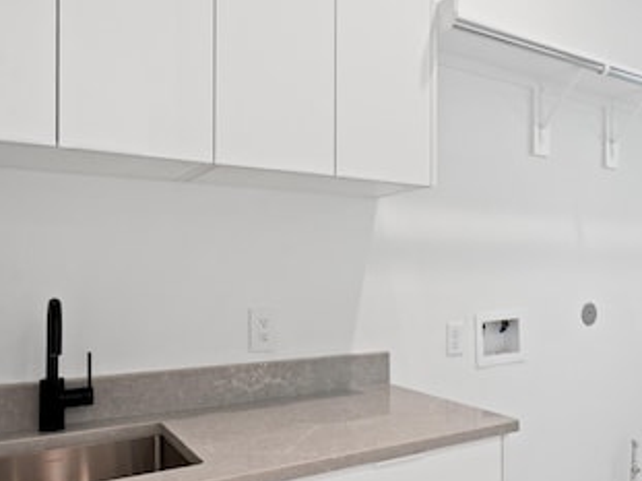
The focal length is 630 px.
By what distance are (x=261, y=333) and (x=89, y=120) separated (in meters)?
0.78

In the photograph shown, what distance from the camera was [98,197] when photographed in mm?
1763

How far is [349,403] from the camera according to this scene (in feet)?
5.91

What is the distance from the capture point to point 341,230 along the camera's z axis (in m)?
2.06

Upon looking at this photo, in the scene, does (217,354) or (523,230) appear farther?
(523,230)

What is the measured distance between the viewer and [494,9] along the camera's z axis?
2376mm

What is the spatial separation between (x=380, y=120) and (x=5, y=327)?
1.06 meters

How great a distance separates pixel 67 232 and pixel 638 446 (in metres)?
2.45

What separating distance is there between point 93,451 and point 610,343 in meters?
2.07

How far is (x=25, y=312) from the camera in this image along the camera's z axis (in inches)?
65.9

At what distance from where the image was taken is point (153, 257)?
181 centimetres

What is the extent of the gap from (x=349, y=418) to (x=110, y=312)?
679 mm

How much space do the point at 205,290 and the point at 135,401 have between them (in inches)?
13.6

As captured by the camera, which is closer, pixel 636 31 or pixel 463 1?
pixel 463 1

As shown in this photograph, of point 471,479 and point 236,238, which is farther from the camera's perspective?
point 236,238

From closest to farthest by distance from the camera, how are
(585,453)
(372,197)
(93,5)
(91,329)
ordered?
(93,5) → (91,329) → (372,197) → (585,453)

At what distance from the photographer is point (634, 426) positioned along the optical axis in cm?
265

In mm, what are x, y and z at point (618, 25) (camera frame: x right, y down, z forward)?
(1343, -969, 2716)

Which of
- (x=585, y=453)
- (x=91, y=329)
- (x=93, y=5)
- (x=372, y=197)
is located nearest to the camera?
(x=93, y=5)

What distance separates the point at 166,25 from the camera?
4.90 feet

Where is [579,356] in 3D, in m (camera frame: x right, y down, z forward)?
(1.09, 0.49, 2.51)

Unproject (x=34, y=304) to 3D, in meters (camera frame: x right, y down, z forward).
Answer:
(-0.68, 0.16, 1.68)

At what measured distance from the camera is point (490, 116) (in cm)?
234
